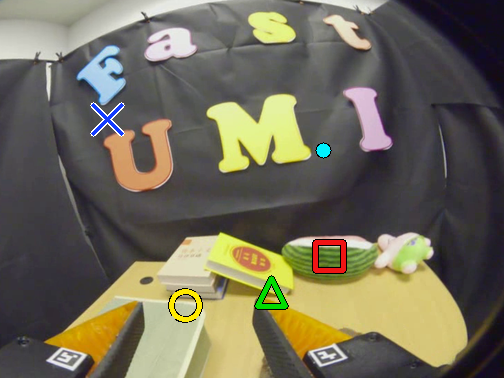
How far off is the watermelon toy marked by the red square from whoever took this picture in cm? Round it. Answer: 58
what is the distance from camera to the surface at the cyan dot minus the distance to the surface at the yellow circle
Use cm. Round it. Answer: 45
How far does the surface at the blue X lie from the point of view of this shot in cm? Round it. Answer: 77
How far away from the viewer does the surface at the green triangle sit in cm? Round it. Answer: 56
